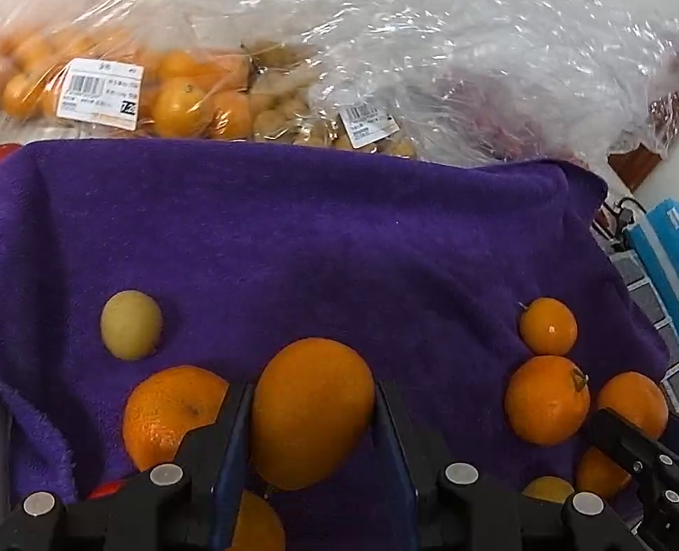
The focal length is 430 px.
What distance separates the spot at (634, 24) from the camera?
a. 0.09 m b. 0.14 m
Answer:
b. 0.14 m
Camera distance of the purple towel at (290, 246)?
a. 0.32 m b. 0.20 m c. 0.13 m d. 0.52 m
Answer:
b. 0.20 m
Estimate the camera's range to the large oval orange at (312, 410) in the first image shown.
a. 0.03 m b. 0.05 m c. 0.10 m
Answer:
c. 0.10 m
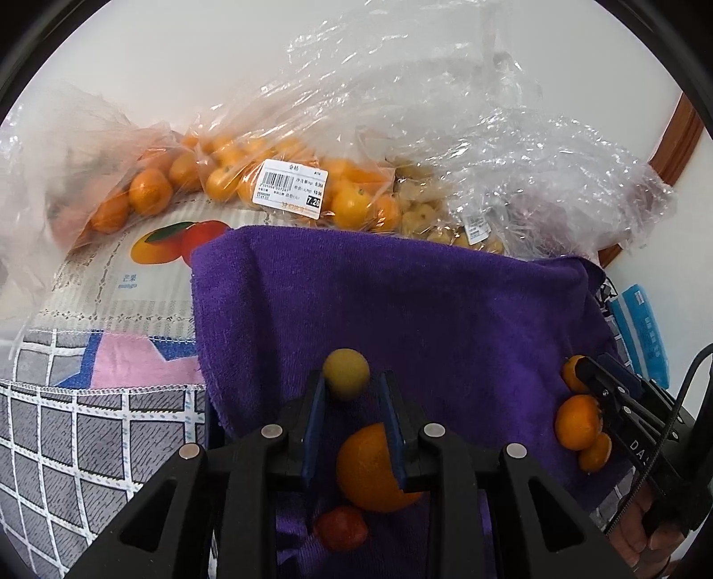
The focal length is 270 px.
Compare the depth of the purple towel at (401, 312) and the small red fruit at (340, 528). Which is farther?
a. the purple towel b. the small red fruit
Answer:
a. the purple towel
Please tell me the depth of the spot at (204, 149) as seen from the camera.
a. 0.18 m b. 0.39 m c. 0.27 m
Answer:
a. 0.18 m
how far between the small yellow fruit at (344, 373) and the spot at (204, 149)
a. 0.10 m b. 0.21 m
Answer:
b. 0.21 m
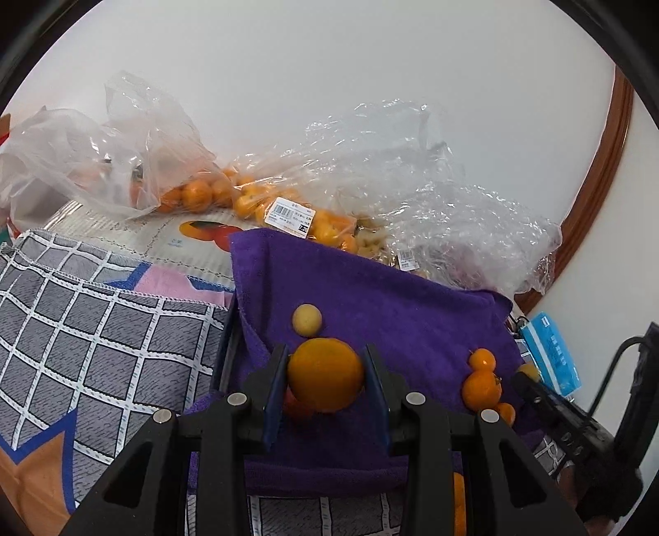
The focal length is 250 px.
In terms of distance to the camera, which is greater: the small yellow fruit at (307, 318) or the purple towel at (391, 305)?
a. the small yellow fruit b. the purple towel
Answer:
b. the purple towel
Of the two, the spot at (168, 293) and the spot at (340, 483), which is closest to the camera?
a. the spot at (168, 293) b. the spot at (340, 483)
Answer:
b. the spot at (340, 483)
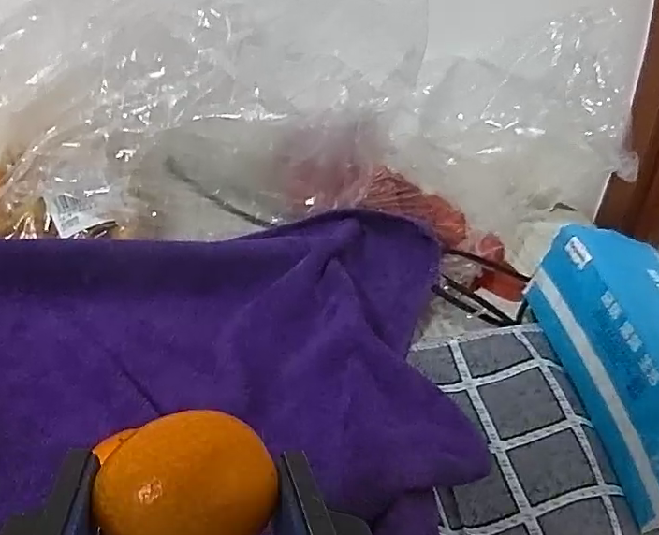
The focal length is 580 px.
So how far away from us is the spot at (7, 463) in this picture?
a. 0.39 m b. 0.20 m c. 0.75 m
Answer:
b. 0.20 m
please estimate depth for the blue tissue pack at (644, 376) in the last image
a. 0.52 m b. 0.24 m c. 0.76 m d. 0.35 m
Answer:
b. 0.24 m
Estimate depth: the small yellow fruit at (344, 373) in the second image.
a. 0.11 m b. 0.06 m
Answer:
a. 0.11 m
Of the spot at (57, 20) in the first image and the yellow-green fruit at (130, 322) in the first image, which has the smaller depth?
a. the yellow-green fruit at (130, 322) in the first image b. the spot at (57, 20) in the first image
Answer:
a. the yellow-green fruit at (130, 322) in the first image
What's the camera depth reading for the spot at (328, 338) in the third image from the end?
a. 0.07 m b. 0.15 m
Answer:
b. 0.15 m
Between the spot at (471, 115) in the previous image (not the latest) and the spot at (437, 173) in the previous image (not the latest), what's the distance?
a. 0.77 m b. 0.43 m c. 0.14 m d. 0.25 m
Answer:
c. 0.14 m
